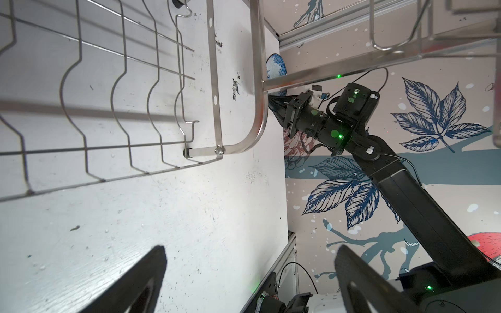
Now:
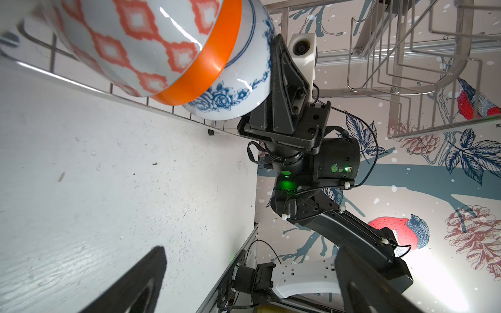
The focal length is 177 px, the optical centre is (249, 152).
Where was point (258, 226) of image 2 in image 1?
[295, 236]
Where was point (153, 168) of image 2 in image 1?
[75, 233]
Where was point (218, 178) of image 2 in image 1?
[213, 204]
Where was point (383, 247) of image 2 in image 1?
moved
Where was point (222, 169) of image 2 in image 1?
[221, 191]
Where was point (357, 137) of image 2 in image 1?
[427, 114]
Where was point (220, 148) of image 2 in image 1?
[212, 167]
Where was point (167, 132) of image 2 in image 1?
[98, 177]
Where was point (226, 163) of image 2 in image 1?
[226, 182]
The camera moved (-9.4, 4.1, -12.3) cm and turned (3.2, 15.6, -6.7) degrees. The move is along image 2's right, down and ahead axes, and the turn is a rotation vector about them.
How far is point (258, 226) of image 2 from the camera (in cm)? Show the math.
Match in image 1: (295, 236)
Lens distortion: small, but non-square pixels can throw off triangulation
Estimated depth: about 86.6 cm
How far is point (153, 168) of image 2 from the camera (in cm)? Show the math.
Match in image 1: (75, 233)
Lens distortion: small, but non-square pixels can throw off triangulation
Estimated depth: about 24.3 cm
